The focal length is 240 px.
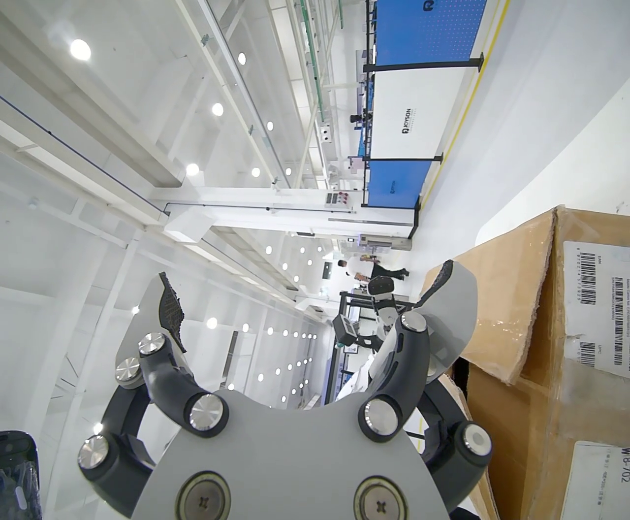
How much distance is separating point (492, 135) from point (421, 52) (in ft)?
3.862

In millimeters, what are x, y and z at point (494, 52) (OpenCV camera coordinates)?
(1766, -1799, 1866)

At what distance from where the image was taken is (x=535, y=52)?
49.93 inches

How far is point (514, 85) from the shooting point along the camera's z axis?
154.0 cm

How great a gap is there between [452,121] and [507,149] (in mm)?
1515

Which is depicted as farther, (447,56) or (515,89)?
(447,56)

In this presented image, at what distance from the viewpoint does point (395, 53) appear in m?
2.319

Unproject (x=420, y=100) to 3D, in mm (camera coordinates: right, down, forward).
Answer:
(1463, -1837, 2699)

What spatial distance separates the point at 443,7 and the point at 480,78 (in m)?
0.760

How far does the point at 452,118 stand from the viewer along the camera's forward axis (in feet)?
9.111

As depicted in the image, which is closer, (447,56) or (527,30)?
(527,30)

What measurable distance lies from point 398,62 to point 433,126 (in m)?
0.969

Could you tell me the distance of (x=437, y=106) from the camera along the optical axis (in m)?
2.701

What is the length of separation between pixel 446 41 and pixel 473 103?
66.7 cm

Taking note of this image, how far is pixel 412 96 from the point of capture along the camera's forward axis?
105.03 inches

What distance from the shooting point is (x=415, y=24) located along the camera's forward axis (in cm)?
205.2

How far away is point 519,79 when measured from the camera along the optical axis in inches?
57.89

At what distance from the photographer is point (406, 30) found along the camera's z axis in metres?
2.113

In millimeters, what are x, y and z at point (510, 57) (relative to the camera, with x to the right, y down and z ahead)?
(1637, -1507, 1585)

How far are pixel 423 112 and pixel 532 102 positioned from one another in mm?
1682
